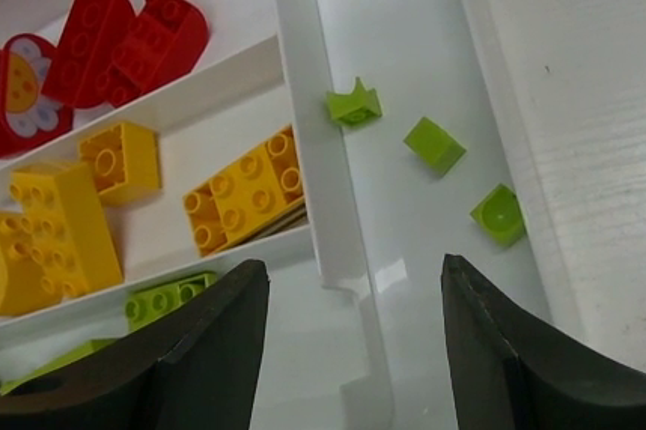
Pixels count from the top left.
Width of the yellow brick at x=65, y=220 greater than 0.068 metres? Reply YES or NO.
NO
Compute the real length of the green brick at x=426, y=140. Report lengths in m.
0.020 metres
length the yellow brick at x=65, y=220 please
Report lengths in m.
0.061 metres
